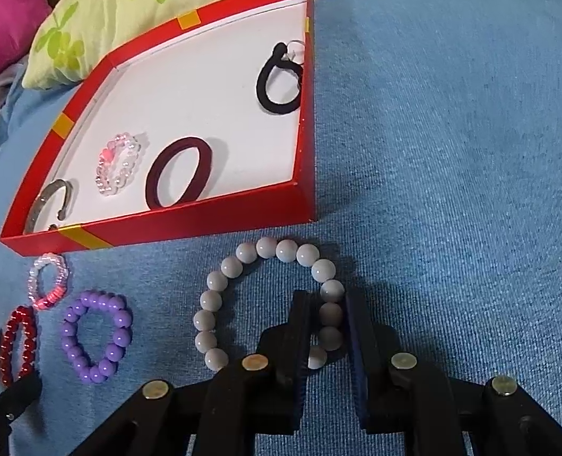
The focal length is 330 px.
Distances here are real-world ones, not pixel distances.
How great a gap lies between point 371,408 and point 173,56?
34.0 cm

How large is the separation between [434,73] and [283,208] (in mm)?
137

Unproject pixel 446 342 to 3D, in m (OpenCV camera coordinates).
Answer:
(0.059, 0.043, 0.102)

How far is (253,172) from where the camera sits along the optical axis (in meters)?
0.170

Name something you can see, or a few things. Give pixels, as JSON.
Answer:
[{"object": "white bead bracelet", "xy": [266, 247]}]

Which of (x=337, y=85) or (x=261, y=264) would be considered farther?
(x=337, y=85)

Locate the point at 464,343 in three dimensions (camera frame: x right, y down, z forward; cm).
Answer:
(6.5, 4.3, 9.9)

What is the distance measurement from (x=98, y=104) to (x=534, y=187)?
396 millimetres

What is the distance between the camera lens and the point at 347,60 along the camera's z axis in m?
0.204

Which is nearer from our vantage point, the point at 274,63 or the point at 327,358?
the point at 327,358

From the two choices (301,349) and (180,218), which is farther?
(180,218)

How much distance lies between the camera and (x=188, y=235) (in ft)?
0.532

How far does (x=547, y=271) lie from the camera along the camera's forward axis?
0.099m

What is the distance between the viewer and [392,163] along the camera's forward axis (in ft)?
0.490

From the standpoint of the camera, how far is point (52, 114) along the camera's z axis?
389 mm

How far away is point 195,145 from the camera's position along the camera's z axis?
0.618 ft

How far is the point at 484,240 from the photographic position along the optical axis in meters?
0.116

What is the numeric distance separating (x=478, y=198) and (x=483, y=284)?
4.1 cm
